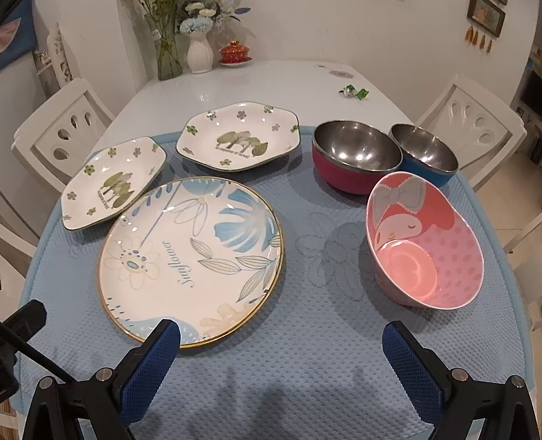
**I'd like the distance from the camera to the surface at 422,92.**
Depth: 84.6 centimeters.

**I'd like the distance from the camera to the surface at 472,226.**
Depth: 28.0 centimeters.

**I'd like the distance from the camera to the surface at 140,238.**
Depth: 25.1 centimeters.

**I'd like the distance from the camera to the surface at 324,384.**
Depth: 16.6 centimeters.

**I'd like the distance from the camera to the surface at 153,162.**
Depth: 32.7 centimeters.

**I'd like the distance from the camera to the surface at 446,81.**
Depth: 77.6 centimeters.

